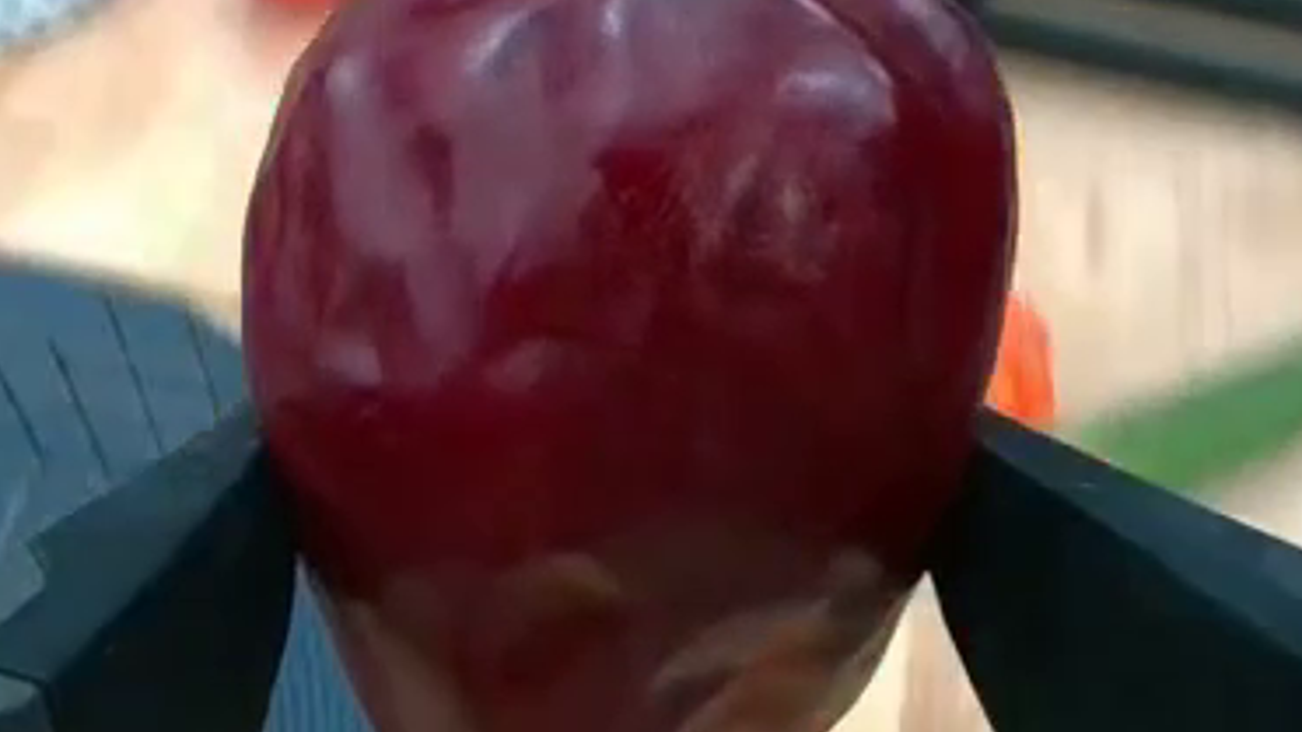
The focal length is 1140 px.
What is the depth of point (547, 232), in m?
0.074
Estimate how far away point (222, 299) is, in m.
0.453
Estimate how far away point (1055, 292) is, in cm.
46.2
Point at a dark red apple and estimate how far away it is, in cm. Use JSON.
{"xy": [631, 358], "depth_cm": 7.6}
